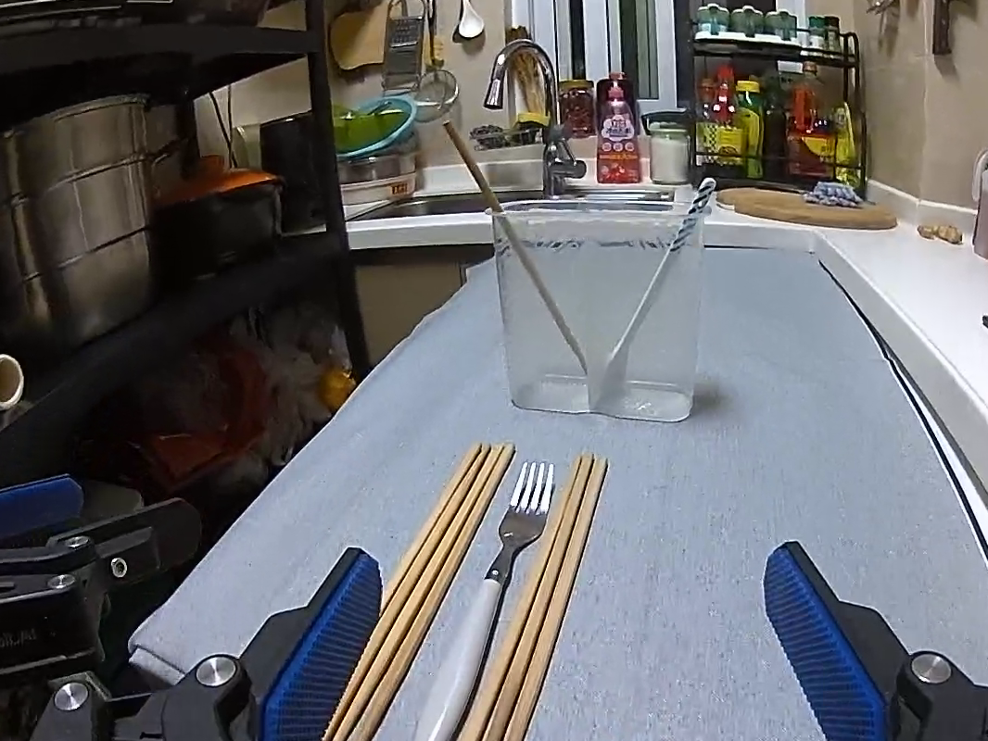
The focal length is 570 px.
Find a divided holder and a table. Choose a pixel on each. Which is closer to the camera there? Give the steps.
Divided holder: pixel (599, 307), depth ≈ 40.0 cm
Table: pixel (710, 543), depth ≈ 30.4 cm
Compare the depths: 30.4 < 40.0
Closer to the camera: table
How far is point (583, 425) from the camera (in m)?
0.42
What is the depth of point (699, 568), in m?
0.29
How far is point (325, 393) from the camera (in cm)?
106.1
